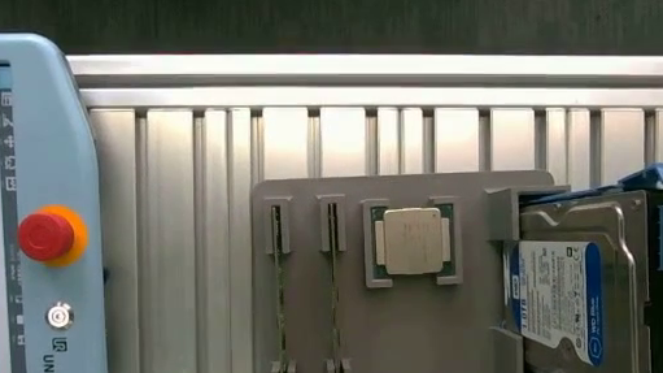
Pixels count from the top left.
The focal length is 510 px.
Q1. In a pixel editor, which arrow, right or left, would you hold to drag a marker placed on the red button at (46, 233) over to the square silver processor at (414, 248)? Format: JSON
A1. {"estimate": "right"}

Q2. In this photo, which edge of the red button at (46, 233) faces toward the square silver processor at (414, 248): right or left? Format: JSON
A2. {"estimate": "right"}

